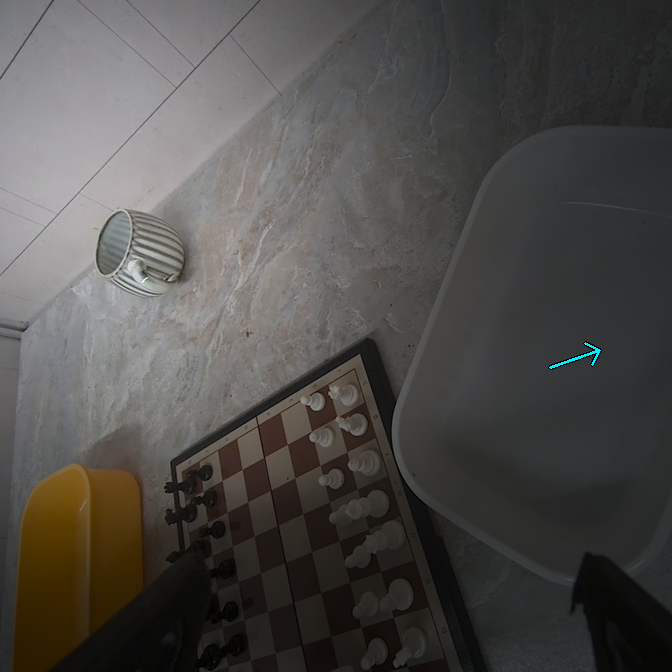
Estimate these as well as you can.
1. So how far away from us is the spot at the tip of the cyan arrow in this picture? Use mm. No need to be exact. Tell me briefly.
Depth: 267mm.
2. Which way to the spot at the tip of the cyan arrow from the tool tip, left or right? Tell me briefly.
Right.
